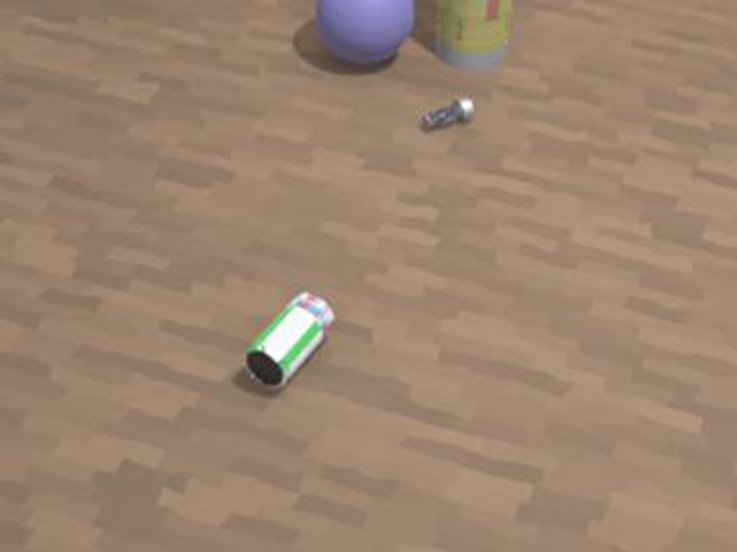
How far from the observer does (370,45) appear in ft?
3.061

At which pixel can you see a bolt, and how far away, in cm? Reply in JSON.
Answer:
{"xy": [451, 114], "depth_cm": 91.5}

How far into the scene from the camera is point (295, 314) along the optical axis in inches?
29.74

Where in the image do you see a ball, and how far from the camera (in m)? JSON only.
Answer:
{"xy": [364, 12], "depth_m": 0.922}

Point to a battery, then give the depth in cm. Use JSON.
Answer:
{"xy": [289, 341], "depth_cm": 74.3}

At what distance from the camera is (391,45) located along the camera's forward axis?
94.0 cm

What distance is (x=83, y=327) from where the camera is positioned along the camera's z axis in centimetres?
77.8

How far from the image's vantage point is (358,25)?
3.033 ft

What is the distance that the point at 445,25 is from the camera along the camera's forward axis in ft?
3.136
